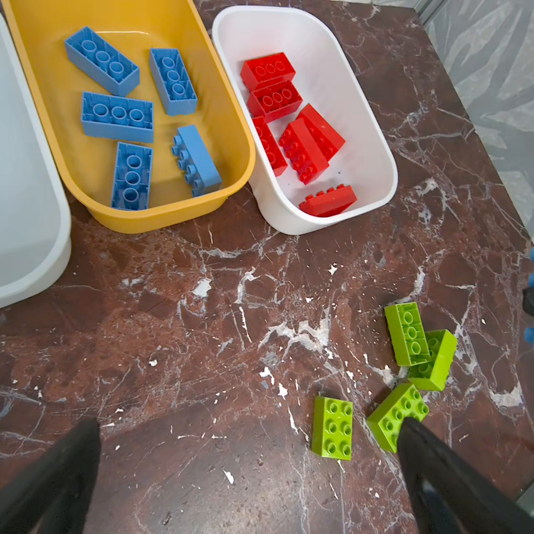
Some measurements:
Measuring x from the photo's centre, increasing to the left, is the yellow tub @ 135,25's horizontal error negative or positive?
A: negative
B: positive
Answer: B
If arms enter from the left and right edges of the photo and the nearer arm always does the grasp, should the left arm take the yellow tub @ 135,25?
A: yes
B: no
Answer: A
